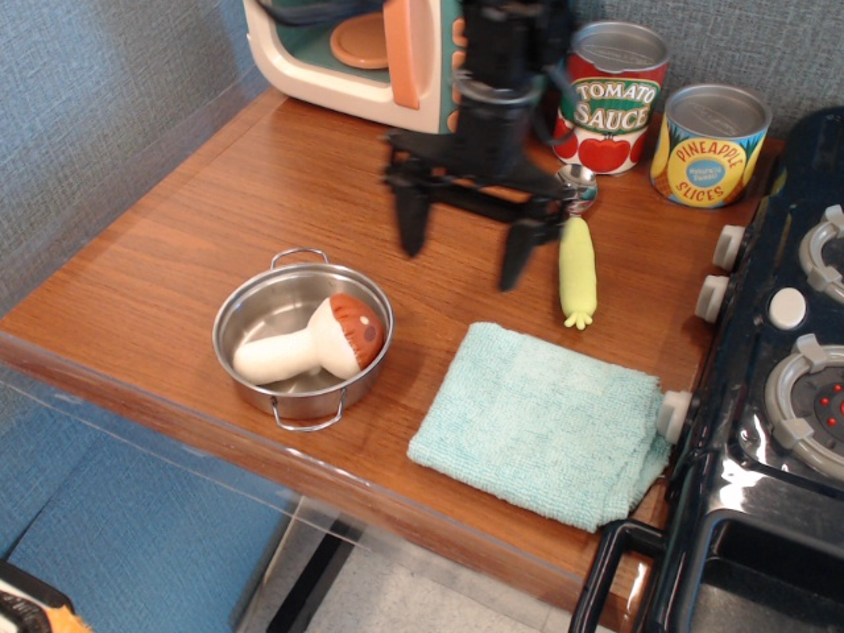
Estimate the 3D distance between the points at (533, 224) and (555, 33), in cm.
9.2
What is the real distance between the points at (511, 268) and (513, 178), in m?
0.049
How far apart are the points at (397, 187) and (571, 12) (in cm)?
12.1
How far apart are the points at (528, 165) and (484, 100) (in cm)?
5.7
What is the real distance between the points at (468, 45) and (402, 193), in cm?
8.5
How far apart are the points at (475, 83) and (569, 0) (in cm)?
5.3
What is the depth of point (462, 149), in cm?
39.0
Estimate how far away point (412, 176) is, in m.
0.412
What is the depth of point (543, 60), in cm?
35.2
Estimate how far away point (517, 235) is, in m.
0.404
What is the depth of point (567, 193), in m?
0.392
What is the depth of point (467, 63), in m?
0.366
